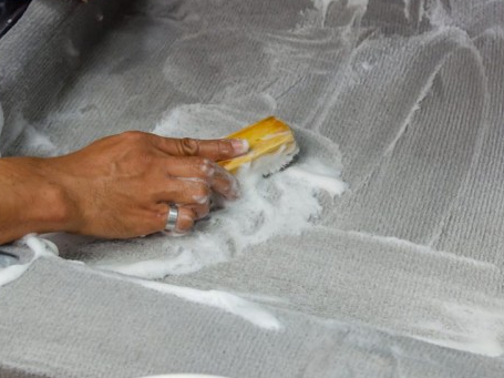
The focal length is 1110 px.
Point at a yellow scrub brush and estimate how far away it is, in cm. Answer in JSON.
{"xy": [264, 147], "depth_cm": 101.7}
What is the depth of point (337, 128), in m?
1.103
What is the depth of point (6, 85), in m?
1.018
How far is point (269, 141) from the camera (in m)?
1.021
